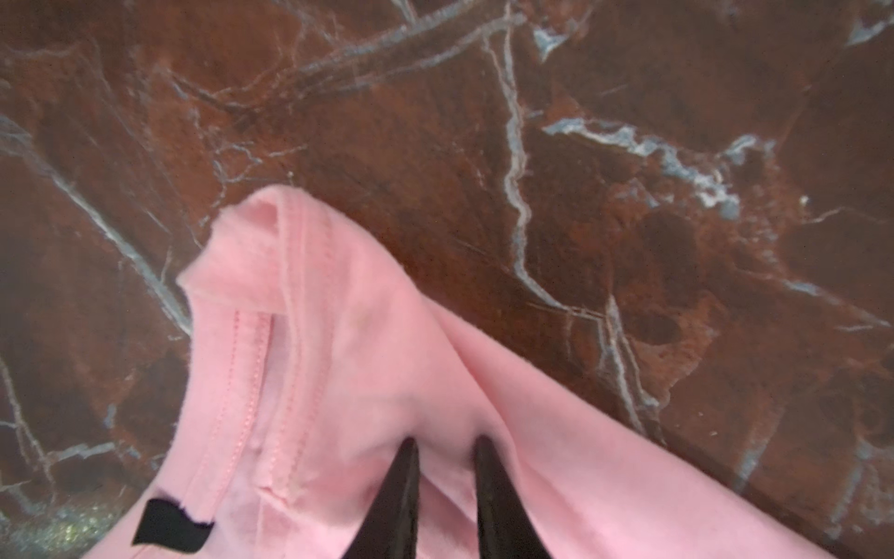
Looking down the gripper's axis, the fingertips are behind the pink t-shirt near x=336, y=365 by 0.4 inches.
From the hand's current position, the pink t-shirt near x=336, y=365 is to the left.
